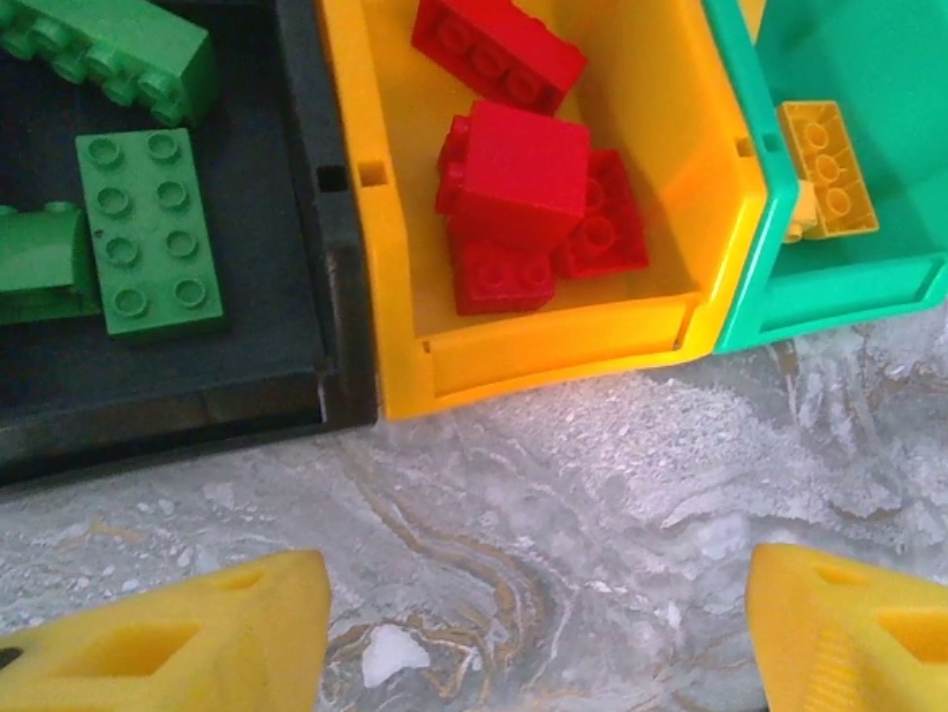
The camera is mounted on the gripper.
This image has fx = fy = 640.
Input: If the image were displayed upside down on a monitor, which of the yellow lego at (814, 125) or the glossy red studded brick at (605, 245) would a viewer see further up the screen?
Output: the glossy red studded brick
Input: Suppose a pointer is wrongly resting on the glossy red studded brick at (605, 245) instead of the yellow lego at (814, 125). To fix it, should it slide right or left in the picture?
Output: right
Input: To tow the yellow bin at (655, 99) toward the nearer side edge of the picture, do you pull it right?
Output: yes
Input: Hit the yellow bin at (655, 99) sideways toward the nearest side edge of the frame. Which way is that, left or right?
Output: right
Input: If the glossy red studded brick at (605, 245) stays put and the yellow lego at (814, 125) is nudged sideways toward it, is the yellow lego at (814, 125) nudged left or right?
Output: left
